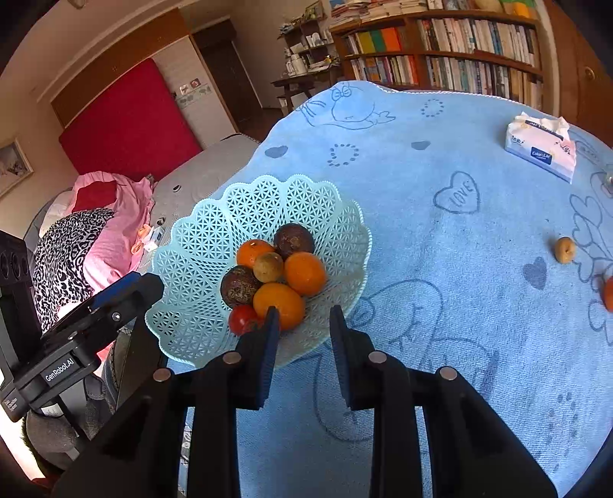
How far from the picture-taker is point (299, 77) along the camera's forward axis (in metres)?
1.833

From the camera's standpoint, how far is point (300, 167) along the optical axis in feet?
1.062

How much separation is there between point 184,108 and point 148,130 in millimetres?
690

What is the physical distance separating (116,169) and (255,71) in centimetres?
336.8

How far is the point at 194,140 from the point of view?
2758 millimetres

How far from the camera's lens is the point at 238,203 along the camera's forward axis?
27.3 centimetres

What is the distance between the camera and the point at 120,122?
1.966 meters

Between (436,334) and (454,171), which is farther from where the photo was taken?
(454,171)

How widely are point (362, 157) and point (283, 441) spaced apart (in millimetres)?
356

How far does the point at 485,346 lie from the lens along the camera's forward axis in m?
0.128

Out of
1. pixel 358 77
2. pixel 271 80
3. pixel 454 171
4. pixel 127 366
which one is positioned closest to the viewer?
pixel 127 366

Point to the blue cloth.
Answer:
[440,237]

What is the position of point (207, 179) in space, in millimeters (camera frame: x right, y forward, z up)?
(-674, 1496, 511)

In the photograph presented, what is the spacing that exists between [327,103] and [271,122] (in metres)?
3.648

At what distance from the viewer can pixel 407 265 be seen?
20.0cm

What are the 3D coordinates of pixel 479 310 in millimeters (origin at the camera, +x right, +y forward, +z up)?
(141, 148, -47)

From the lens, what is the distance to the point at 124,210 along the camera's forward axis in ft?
4.333

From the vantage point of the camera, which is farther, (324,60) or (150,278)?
(324,60)
